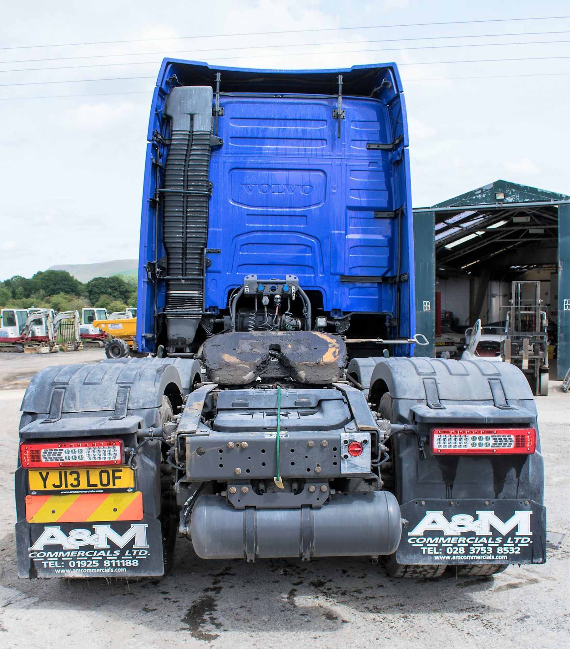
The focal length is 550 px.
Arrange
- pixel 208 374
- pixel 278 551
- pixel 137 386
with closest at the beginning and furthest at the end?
1. pixel 278 551
2. pixel 137 386
3. pixel 208 374

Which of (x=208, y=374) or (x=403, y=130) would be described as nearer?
(x=208, y=374)

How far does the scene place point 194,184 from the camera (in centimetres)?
509

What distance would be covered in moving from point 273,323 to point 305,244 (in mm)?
814

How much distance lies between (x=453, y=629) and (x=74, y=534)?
196 centimetres

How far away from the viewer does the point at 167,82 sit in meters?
5.16

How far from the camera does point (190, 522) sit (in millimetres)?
2674

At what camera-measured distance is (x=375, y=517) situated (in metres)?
2.67

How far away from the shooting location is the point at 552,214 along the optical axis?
1461cm

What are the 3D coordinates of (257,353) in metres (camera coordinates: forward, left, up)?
(3.80, 0.19, -0.20)

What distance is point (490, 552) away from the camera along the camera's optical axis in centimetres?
287

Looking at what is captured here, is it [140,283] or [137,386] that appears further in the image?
[140,283]

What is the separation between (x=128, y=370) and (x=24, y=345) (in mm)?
28287

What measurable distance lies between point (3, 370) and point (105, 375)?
18.0 m

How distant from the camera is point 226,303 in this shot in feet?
16.8

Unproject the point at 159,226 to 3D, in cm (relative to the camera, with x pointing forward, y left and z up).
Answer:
(513, 116, 90)

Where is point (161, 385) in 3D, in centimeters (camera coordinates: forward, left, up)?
(318, 71, -35)

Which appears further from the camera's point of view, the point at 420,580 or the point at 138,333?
the point at 138,333

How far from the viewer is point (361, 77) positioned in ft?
17.7

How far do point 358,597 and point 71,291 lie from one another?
72628mm

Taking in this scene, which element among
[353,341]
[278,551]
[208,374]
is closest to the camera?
[278,551]

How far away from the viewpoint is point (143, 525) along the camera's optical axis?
286cm

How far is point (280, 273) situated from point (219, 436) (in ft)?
8.53
